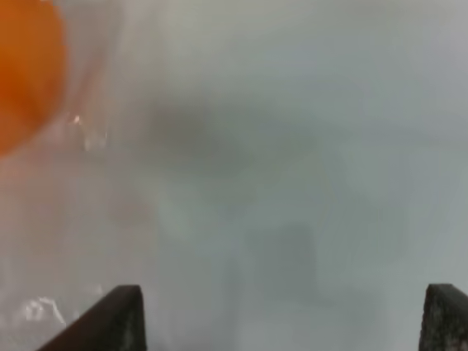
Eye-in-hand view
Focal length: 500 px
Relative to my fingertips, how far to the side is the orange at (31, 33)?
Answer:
77 millimetres to the left
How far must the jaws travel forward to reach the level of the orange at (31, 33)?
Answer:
about 76 millimetres
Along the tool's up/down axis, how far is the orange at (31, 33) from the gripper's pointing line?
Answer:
58 millimetres up
